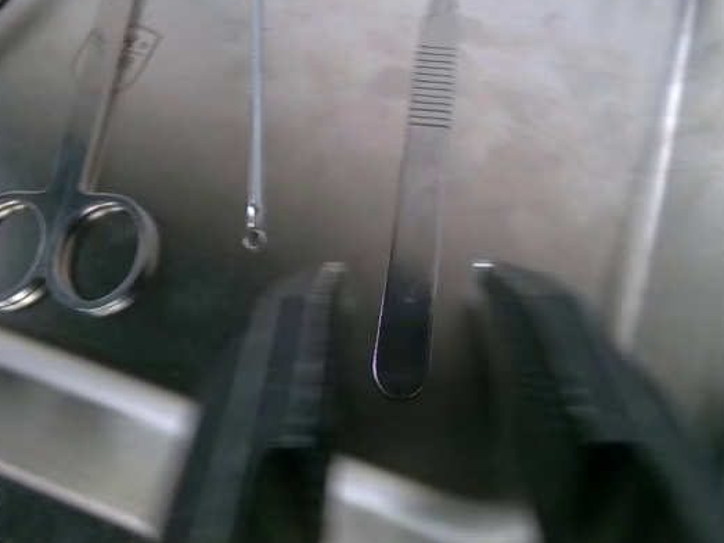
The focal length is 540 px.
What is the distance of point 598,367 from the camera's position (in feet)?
0.218

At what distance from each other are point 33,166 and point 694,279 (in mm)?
142

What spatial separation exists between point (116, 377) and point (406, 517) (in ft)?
0.197

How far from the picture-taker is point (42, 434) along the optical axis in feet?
0.342

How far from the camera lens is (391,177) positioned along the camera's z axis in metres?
0.116

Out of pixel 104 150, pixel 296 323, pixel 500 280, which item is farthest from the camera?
pixel 104 150

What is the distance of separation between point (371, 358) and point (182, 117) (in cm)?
7.1

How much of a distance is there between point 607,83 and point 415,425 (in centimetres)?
8.9

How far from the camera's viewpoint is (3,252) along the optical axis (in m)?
0.117

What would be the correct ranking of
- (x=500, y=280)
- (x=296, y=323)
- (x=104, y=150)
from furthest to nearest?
(x=104, y=150) > (x=500, y=280) > (x=296, y=323)

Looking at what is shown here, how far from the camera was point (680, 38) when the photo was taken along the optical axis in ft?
0.407

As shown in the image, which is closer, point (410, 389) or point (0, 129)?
point (410, 389)

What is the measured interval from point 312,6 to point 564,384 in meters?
0.115

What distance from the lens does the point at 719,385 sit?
92 mm

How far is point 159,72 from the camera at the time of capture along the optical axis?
0.128 m

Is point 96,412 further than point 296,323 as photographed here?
Yes

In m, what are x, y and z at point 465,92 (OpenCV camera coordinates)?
(0.024, -0.041, 0.123)

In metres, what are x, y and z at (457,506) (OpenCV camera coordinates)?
(0.016, 0.039, 0.093)

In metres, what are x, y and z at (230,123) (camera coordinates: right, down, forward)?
(-0.030, -0.034, 0.122)

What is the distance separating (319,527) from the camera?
2.90 inches

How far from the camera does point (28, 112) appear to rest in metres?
0.126

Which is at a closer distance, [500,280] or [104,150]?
[500,280]
